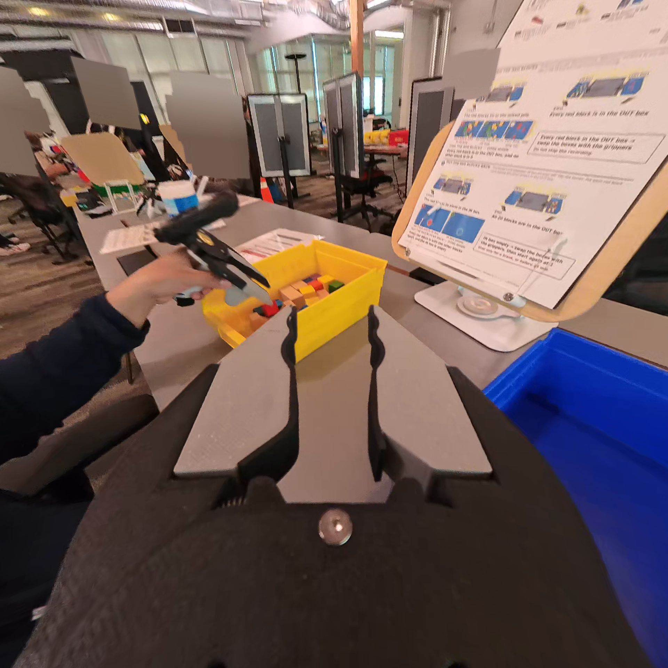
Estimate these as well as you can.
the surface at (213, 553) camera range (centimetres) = 4.6
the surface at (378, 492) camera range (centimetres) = 30.7
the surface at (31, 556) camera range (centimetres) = 26.7
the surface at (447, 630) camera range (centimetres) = 3.9
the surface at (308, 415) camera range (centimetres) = 39.3
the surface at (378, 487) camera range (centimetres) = 31.2
